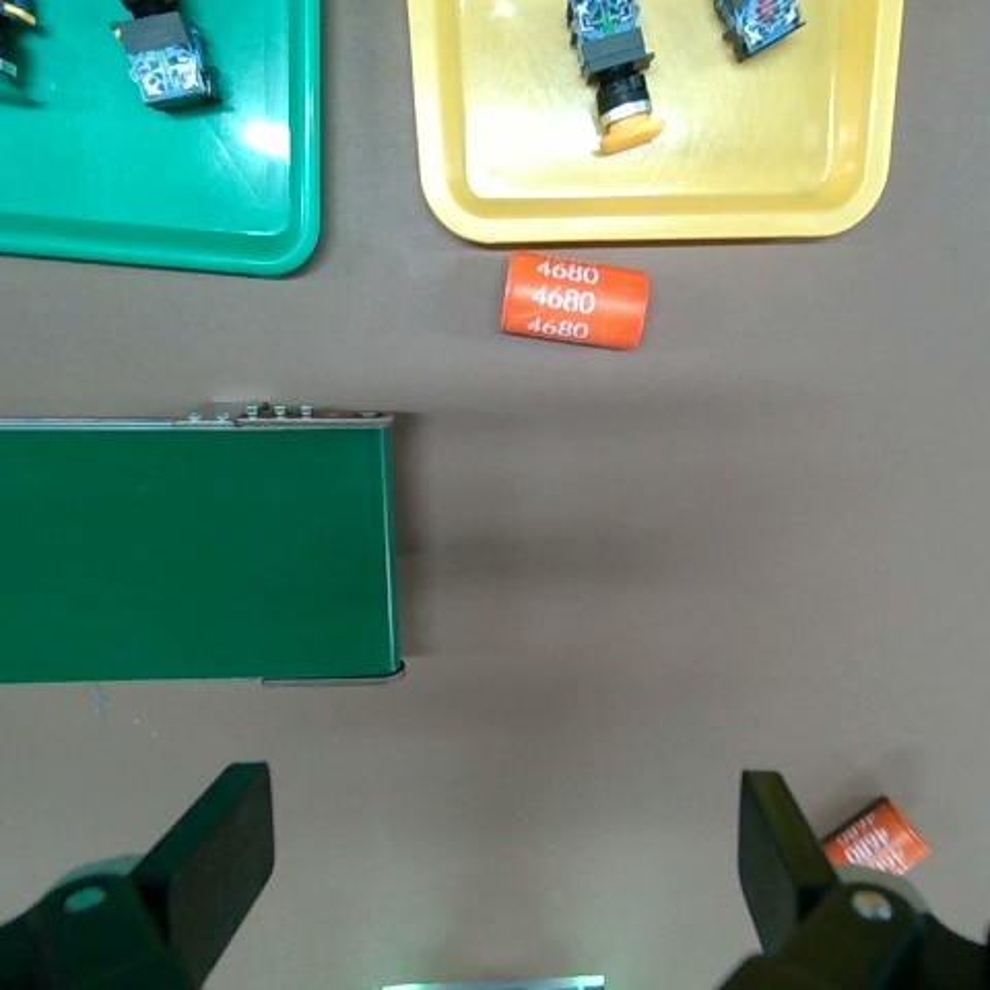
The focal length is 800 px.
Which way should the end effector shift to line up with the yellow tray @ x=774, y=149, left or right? Right.
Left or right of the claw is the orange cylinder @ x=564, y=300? Right.
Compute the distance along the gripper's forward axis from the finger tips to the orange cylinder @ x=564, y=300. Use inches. Roughly 12.3 inches.
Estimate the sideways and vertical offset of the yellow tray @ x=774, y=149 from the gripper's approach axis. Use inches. 5.4 inches to the right, 9.0 inches up.
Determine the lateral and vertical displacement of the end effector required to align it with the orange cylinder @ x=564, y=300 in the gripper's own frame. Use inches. 0.5 inches to the right, 5.4 inches up.
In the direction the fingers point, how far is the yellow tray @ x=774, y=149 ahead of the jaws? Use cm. Roughly 33.5 centimeters.
